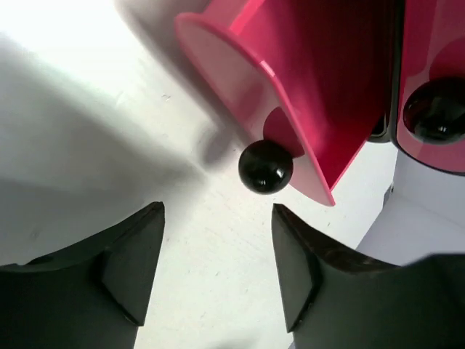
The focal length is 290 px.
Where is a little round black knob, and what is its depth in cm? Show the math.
Location: (265, 166)
Edge pixels: (240, 155), (289, 179)
Apparent span = √((289 - 240)² + (179 - 155)²) = 55 px
Real span ≈ 3.0 cm
Distance from the camera = focal length × real span / apparent span = 290 × 3.0 / 55 = 15.8 cm
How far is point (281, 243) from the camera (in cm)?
12.4
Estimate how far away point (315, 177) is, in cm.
16.3
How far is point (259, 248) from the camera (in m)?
0.298
